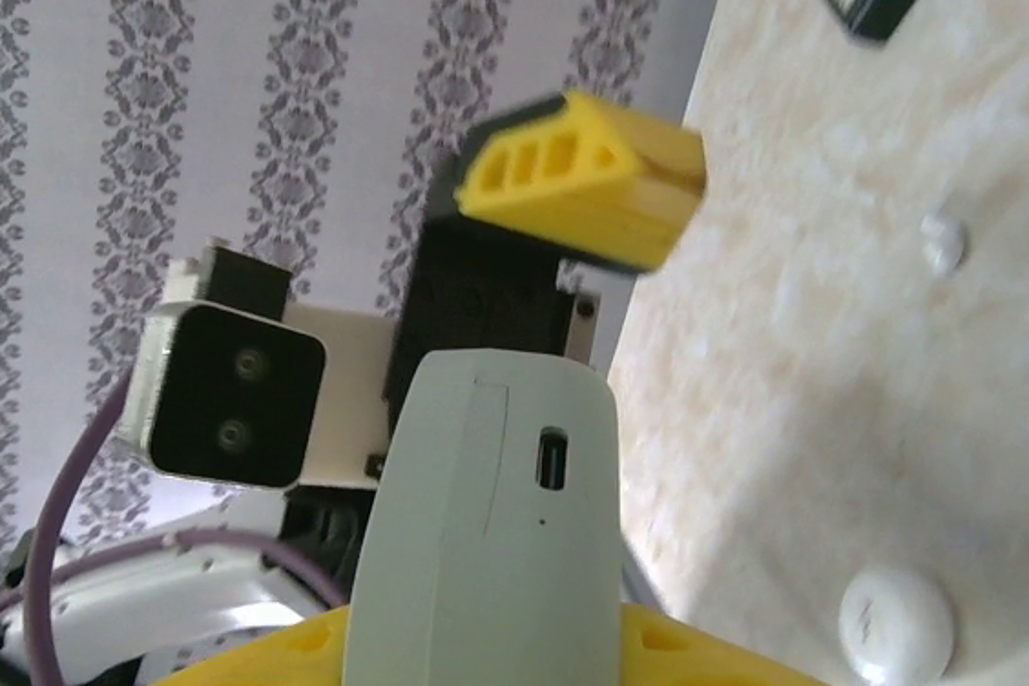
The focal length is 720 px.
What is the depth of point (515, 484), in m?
0.07
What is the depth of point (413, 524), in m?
0.07
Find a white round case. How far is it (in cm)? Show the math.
Pixel: (896, 624)
Edges: (838, 632), (955, 632)
Size in the image = 955 - 838 = 117 px
Real size ~ 4.6 cm
Distance from the camera = focal length * real size / size in the image = 720 * 4.6 / 117 = 28.3 cm
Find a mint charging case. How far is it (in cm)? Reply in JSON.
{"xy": [498, 531], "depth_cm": 7.0}
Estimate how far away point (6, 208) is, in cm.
66.0
